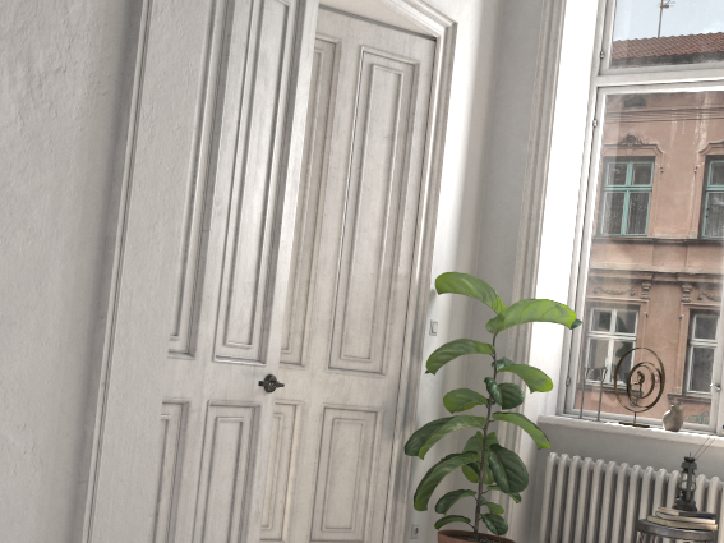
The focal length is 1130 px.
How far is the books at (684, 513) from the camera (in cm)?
534.3
